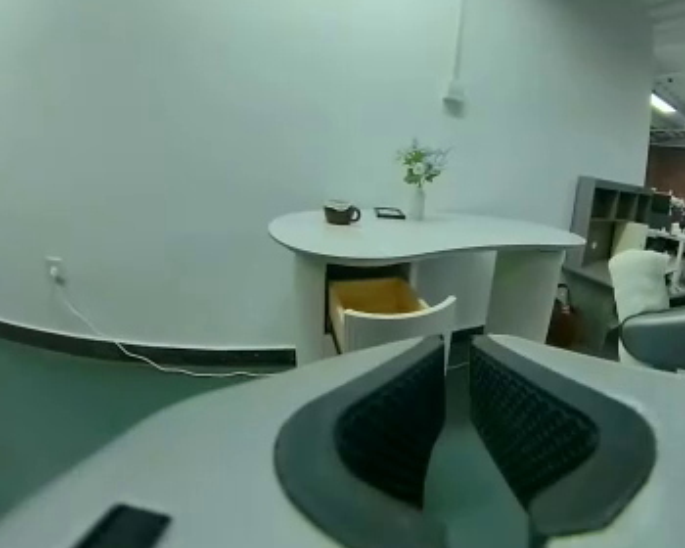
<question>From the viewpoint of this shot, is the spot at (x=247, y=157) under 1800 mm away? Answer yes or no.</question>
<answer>yes</answer>
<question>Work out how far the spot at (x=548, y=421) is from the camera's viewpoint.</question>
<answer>64 mm</answer>
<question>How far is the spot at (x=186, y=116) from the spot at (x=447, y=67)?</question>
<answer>1128 mm</answer>
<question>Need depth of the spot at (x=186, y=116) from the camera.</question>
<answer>1058 mm</answer>
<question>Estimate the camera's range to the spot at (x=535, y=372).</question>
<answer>71 mm</answer>
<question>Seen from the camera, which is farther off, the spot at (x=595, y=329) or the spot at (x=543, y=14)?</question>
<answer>the spot at (x=595, y=329)</answer>
